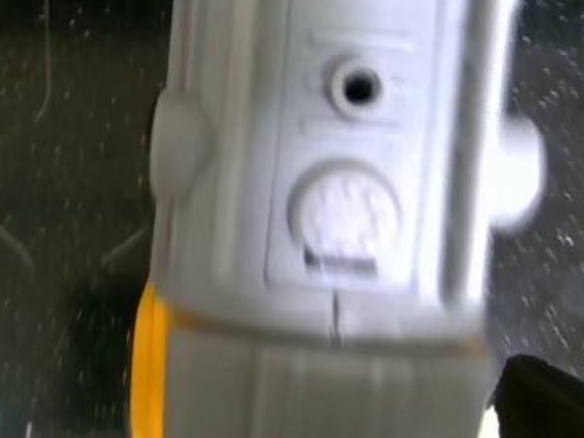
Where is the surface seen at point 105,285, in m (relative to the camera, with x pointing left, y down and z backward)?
(0.045, 0.016, -0.124)

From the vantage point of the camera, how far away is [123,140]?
12.5 centimetres

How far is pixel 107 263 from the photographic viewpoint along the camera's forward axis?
0.125 m

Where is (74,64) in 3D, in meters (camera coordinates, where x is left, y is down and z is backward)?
(0.052, -0.037, -0.123)

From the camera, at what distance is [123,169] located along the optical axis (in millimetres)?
125

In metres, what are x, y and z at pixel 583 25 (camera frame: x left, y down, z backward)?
(-0.067, -0.045, -0.138)

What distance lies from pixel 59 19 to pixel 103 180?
41mm

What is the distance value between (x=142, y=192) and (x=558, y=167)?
9.8 cm

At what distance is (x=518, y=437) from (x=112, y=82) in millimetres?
110

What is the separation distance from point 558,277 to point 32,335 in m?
0.126

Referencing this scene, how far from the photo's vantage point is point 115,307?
12.5 centimetres

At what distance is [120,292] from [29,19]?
0.070 meters

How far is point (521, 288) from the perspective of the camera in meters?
0.137

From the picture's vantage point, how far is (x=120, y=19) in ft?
0.409

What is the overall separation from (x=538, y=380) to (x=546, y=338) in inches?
1.89

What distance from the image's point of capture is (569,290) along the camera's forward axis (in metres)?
0.138

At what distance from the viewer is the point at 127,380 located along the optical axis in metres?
0.125

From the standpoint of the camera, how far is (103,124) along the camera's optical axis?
124mm
